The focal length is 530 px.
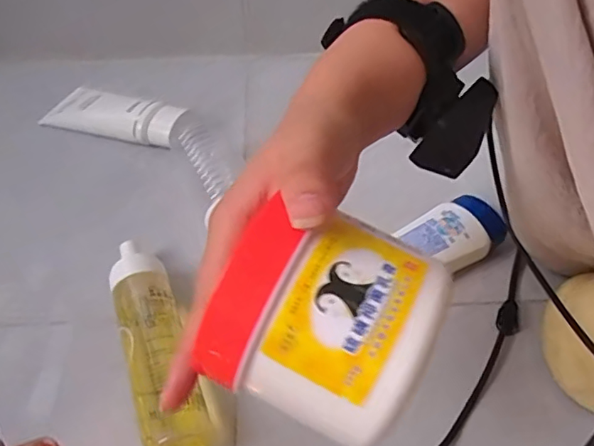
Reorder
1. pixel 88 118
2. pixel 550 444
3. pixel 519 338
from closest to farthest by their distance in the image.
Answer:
pixel 550 444
pixel 519 338
pixel 88 118

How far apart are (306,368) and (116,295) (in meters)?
0.289

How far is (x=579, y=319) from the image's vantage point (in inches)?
14.98

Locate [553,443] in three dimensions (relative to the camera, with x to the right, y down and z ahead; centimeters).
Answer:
(16.8, 14.4, 35.1)

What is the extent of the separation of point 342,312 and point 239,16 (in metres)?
0.608

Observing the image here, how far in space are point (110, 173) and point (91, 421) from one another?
0.870 ft

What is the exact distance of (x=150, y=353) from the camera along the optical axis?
0.368 meters

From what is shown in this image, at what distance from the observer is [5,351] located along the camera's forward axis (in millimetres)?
424

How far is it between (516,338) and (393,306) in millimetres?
296

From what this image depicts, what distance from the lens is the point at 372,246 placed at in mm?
181

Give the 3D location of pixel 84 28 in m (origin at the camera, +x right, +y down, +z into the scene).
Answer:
(-0.293, -0.267, 0.730)

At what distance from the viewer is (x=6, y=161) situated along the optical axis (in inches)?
22.92

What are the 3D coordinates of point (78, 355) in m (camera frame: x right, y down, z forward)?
(-0.175, 0.106, 0.427)

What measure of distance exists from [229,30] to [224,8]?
29 mm

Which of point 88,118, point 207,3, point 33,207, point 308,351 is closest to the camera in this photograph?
point 308,351

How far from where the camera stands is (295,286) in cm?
16.8

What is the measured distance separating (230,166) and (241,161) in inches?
0.58

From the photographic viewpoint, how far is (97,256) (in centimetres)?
48.5

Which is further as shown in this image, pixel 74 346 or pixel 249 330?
pixel 74 346

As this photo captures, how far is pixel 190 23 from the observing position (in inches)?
27.05

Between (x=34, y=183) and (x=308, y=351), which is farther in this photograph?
(x=34, y=183)

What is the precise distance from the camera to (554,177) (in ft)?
0.976

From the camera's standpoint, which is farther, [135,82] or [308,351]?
[135,82]
